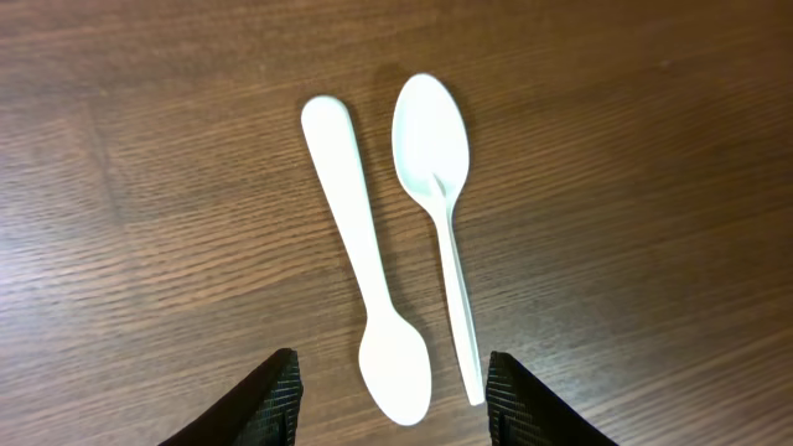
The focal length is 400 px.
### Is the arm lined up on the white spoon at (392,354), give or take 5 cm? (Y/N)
N

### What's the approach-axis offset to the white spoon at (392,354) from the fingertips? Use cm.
8 cm

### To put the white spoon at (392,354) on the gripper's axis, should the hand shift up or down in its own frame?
down

